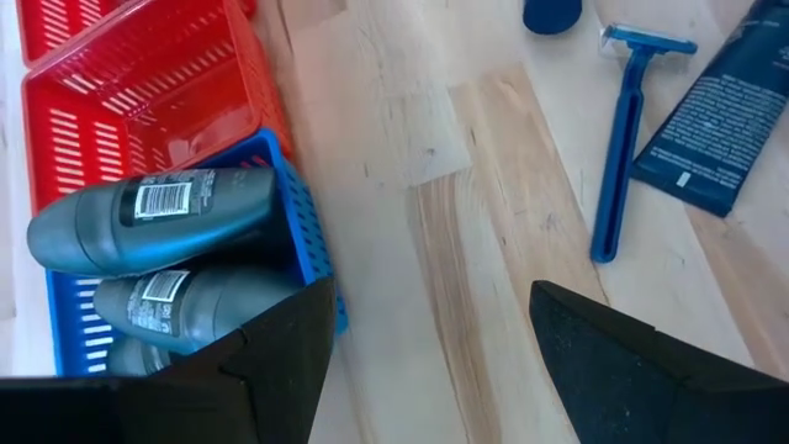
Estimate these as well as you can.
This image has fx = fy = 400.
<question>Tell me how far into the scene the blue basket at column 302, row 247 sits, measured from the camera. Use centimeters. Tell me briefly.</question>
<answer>Around 17.8cm.</answer>
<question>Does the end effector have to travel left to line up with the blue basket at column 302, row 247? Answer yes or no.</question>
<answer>yes</answer>
